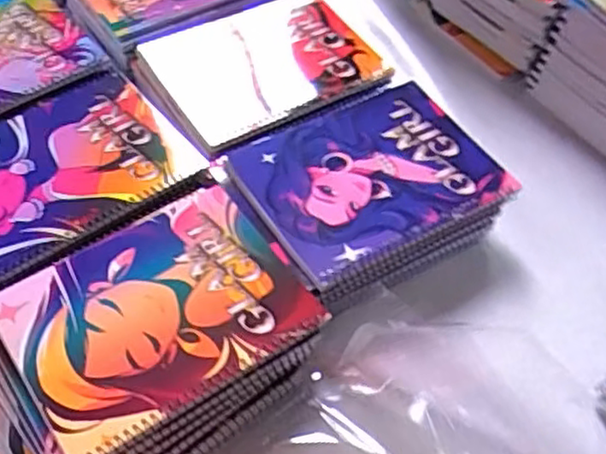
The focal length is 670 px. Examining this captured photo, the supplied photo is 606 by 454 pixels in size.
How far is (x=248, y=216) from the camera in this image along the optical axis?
1.728ft

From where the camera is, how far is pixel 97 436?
40.7 centimetres

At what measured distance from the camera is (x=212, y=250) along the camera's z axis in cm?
50.4

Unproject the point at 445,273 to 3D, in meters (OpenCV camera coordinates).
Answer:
(0.116, 0.038, 0.562)

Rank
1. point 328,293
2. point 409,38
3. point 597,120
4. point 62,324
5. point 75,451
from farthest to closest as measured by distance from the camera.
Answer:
point 409,38 → point 597,120 → point 328,293 → point 62,324 → point 75,451

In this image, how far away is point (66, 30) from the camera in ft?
2.062

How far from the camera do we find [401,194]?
0.545 metres

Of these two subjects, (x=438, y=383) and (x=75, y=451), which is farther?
(x=438, y=383)

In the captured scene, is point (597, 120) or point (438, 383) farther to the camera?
point (597, 120)

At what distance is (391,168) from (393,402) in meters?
0.190

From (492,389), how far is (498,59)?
36.3 cm

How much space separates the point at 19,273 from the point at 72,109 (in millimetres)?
172

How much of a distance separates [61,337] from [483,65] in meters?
0.507

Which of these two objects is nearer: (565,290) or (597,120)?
(565,290)

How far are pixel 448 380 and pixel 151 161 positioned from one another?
0.288 metres

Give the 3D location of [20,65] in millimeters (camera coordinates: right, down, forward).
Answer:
(-260, -148, 603)

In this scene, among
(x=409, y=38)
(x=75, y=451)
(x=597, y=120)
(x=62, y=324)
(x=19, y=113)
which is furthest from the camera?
(x=409, y=38)

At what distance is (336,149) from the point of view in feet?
1.879

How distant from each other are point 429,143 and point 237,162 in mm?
165

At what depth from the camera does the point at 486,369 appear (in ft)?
1.678

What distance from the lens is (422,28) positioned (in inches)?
30.22

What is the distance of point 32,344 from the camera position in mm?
442

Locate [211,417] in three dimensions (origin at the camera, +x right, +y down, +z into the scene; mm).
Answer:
(-63, 130, 449)
